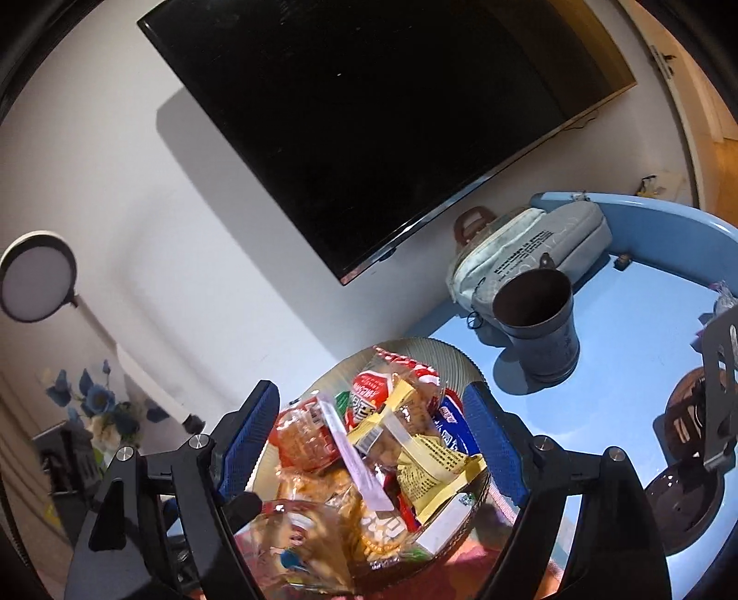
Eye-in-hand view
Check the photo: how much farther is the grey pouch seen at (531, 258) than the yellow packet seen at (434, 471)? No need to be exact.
5 in.

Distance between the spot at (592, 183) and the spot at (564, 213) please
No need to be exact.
10 in.

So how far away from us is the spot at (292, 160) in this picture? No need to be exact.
10 in.

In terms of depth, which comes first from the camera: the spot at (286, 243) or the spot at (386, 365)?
The spot at (386, 365).

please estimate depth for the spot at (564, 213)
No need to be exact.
11 in.

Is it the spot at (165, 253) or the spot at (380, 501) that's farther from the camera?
The spot at (165, 253).

